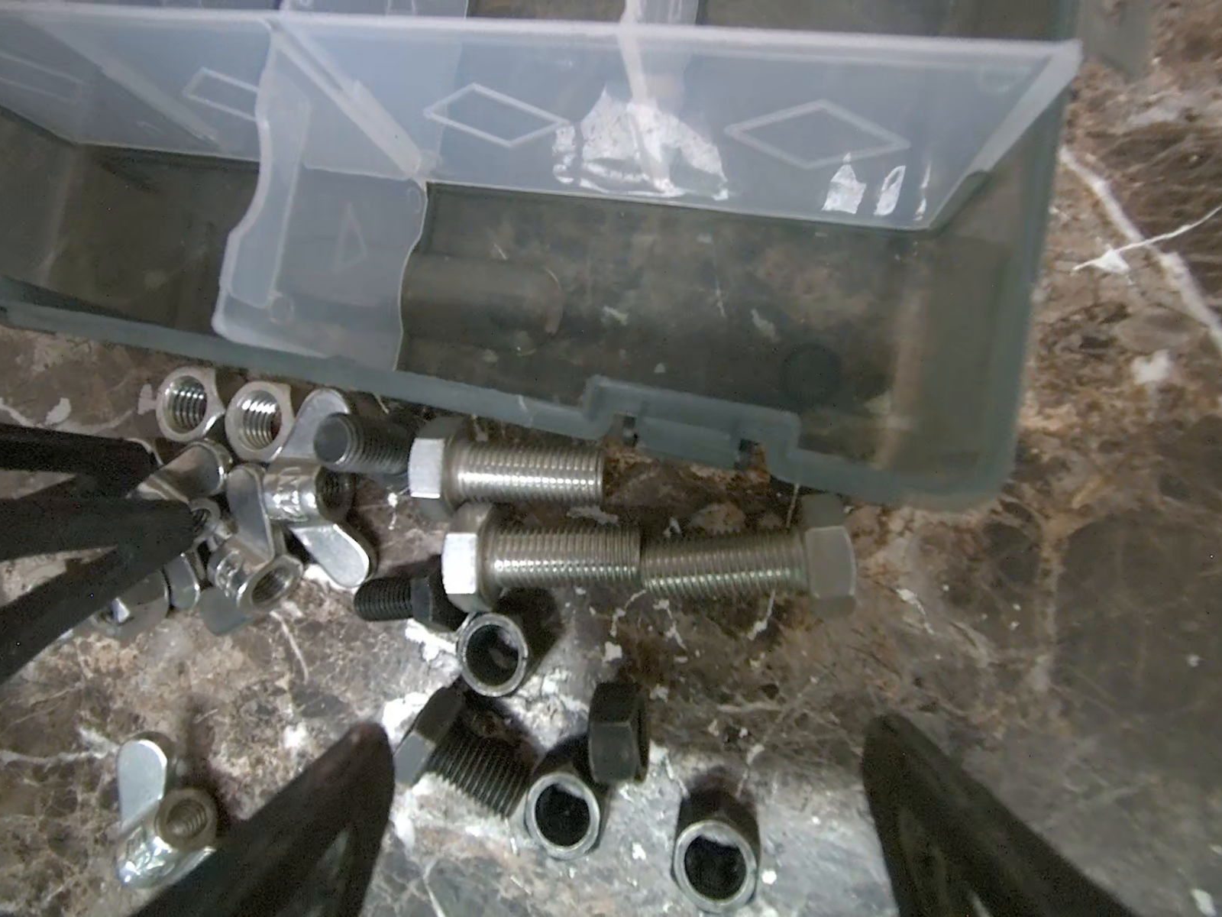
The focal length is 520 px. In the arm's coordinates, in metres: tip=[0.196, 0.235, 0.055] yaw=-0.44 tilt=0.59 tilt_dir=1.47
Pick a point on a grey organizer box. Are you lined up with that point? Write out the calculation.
Grey organizer box: pixel (848, 157)
Spot straight below the gripper: (664, 668)
Gap right in the picture ≈ 0.046 m
Gap up in the picture ≈ 0.110 m
Picture right, in the arm's axes = (cos(yaw), sin(yaw)) = (cos(-0.44), sin(-0.44)) = (0.905, -0.426)
Picture up, in the arm's axes = (-sin(yaw), cos(yaw)) = (0.426, 0.905)
Move = gap right × picture right + gap up × picture up = 0.046 × (0.905, -0.426) + 0.110 × (0.426, 0.905) = (0.088, 0.080) m
Goal = tip + move = (0.196, 0.235) + (0.088, 0.080) = (0.284, 0.315) m
Distance to move = √(0.088² + 0.080²) = 0.119 m
Lined up (within 0.02 m)? 0.119 ≥ 0.02, so no
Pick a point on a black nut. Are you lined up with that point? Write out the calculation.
Black nut: pixel (619, 701)
Spot straight below the gripper: (664, 668)
Gap right in the picture ≈ -0.008 m
Gap up in the picture ≈ -0.004 m
Picture right, in the arm's axes = (cos(yaw), sin(yaw)) = (cos(-0.44), sin(-0.44)) = (0.905, -0.426)
Picture up, in the arm's axes = (-sin(yaw), cos(yaw)) = (0.426, 0.905)
Move = gap right × picture right + gap up × picture up = -0.008 × (0.905, -0.426) + (-0.004) × (0.426, 0.905) = (-0.009, 0.000) m
Goal = tip + move = (0.196, 0.235) + (-0.009, 0.000) = (0.187, 0.235) m
Distance to move = √((-0.009)² + 0.000²) = 0.009 m
Lined up (within 0.02 m)? 0.009 < 0.02, so yes
